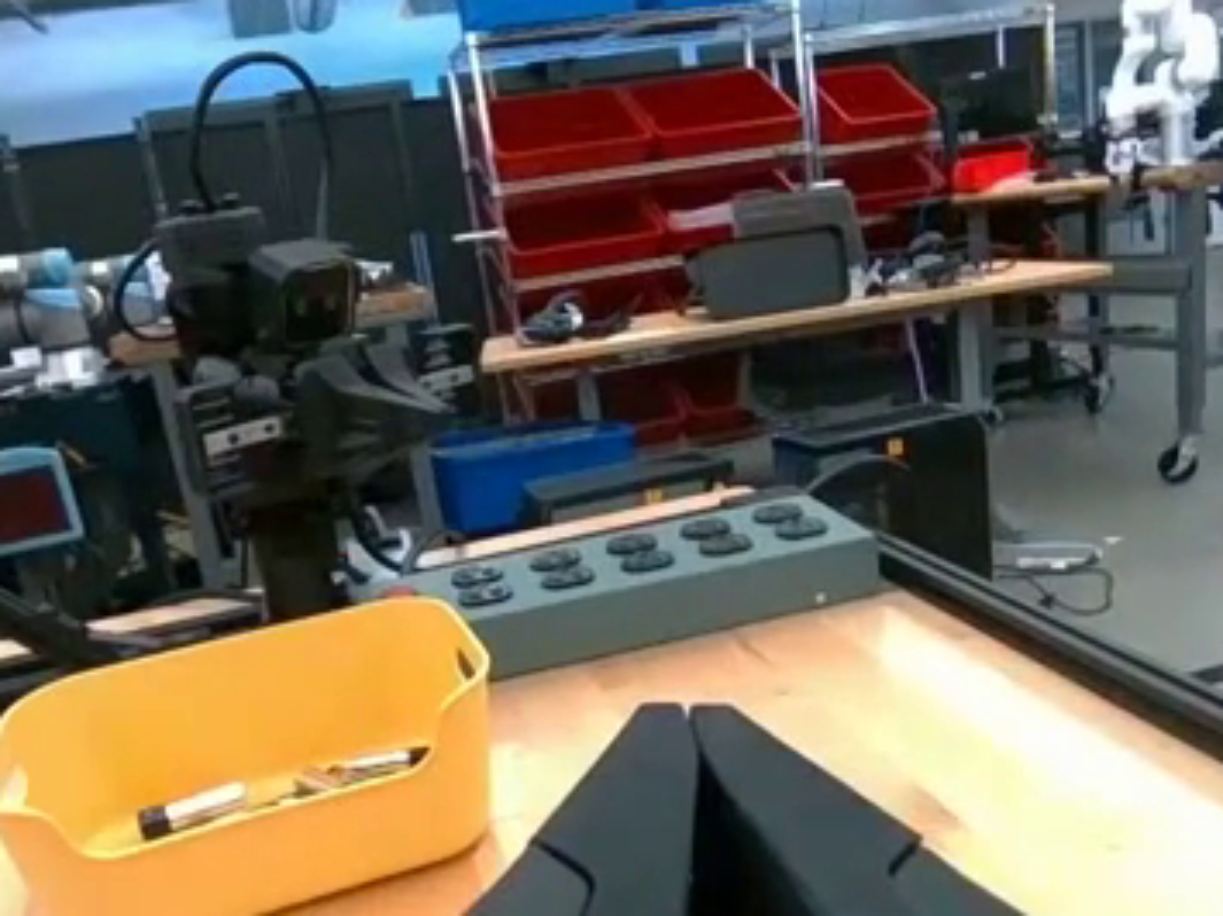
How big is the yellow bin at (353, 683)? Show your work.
Actual span ≈ 18.8 cm
Opposite edges: (3, 846), (484, 698)
Apparent span = √((484 - 3)² + (846 - 698)²) = 503 px
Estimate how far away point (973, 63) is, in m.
4.07
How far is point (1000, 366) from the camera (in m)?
4.33
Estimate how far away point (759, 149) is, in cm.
348.4
